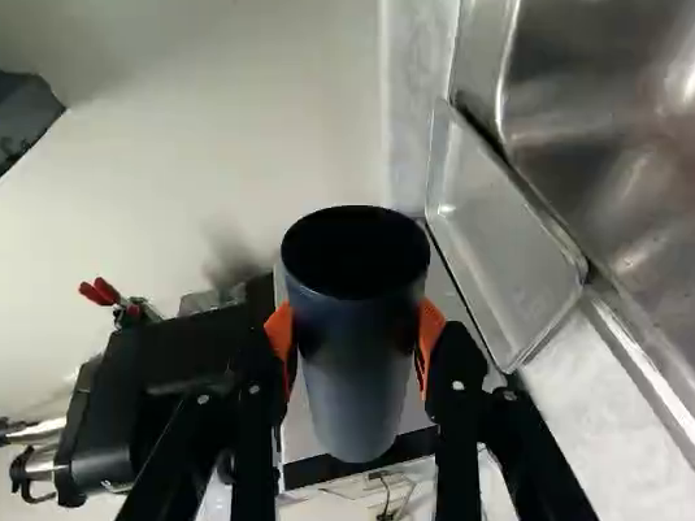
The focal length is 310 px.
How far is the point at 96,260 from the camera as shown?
620 mm

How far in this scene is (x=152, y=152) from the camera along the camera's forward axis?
0.476 meters

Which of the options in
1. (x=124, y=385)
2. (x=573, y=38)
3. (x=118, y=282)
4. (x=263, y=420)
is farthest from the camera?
(x=118, y=282)

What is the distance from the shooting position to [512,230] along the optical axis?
1.152 feet

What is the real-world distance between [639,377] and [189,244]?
682mm

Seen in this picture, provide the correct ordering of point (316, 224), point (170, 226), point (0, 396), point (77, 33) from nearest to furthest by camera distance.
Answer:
point (316, 224) → point (77, 33) → point (170, 226) → point (0, 396)

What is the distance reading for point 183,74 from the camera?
405mm

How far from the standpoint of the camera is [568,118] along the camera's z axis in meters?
0.337

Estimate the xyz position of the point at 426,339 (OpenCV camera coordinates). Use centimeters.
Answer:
(3.8, 3.8, 14.8)

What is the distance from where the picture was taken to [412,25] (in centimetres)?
38.1

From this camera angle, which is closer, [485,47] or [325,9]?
[485,47]

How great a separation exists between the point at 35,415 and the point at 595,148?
65.16 inches

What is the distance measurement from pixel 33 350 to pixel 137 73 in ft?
2.756

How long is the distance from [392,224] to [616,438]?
0.299 meters

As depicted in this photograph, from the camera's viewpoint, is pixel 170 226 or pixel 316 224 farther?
pixel 170 226

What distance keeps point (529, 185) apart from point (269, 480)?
0.328m

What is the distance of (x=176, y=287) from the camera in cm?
72.1

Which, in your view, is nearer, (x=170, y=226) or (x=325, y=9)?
(x=325, y=9)

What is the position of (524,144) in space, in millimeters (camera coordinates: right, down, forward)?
(194, -127, 335)

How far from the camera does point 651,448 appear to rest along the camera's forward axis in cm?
22.7

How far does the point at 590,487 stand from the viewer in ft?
1.019

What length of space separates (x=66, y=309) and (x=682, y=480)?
101.8 centimetres

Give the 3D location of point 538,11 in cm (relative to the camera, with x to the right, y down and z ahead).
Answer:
(17.7, -23.1, 27.6)
